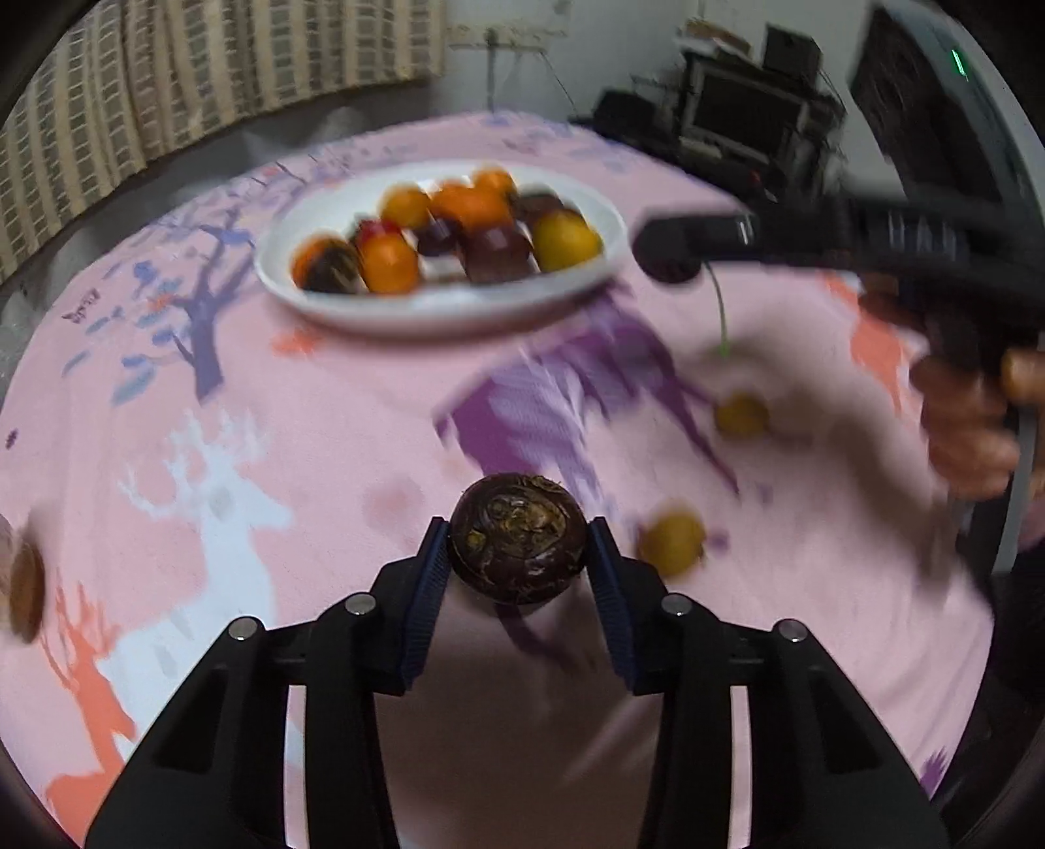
toward the dark brown wrinkled fruit @ (516, 529), the camera-relative depth direction for the plate @ (458, 307): closer
the depth move for the dark brown wrinkled fruit @ (516, 529) to reach the yellow fruit @ (563, 240), relative to the camera, is farther
The photo shows the plate @ (458, 307), relative to the yellow-green fruit @ (673, 543), on the left.
The yellow-green fruit @ (673, 543), when compared with the dark brown wrinkled fruit @ (516, 529) in the photo, sits on the right.
The answer for where the yellow-green fruit @ (673, 543) is vertically in the image relative to the plate @ (458, 307) is down.
the yellow-green fruit @ (673, 543) is the destination; in depth from the camera, the yellow fruit @ (563, 240) goes closer
In image terms, the vertical direction the dark brown wrinkled fruit @ (516, 529) must move to reach the plate @ (458, 307) is up.
Vertical direction of the yellow fruit @ (563, 240) from the dark brown wrinkled fruit @ (516, 529) in the frame: up
